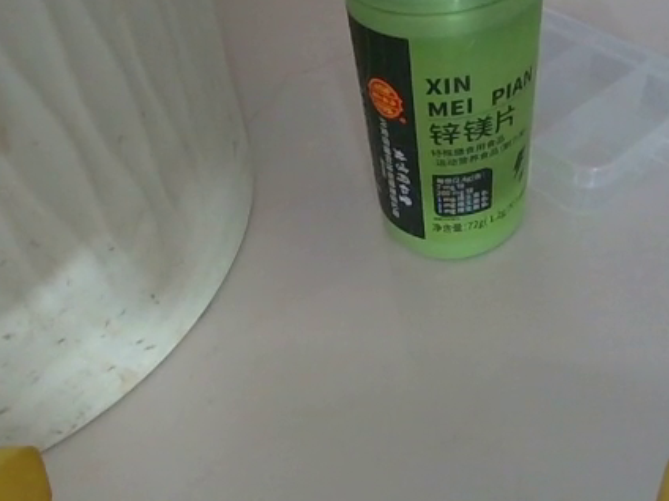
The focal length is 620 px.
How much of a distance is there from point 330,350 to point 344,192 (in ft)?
0.22

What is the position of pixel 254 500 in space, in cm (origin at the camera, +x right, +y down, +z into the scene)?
(-2.1, 6.6, 16.3)

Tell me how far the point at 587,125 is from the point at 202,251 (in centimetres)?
14.4

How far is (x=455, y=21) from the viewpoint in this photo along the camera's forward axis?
0.450ft

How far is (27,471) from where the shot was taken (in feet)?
0.29

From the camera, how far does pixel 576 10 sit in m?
0.29

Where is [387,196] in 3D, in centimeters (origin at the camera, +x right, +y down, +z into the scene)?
(1.7, -1.7, 19.8)

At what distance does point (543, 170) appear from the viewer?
210mm

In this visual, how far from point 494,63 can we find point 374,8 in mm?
31

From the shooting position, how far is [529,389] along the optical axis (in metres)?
0.17

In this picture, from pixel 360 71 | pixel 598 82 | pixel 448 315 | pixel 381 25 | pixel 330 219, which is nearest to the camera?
pixel 381 25

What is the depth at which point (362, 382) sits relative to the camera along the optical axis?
0.18 meters

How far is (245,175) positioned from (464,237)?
0.08m

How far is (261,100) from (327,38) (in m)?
0.05

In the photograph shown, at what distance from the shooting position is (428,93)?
0.509 feet

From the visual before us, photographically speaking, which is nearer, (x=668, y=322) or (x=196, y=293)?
(x=668, y=322)

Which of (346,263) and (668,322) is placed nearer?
(668,322)

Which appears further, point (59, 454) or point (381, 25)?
point (59, 454)

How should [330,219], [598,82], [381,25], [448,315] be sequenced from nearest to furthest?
[381,25] → [448,315] → [330,219] → [598,82]

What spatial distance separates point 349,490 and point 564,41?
7.87 inches

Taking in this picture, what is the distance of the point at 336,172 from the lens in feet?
0.78

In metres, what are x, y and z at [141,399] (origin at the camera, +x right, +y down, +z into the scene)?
(-0.059, 0.045, 0.189)

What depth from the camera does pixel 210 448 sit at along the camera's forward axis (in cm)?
17.4
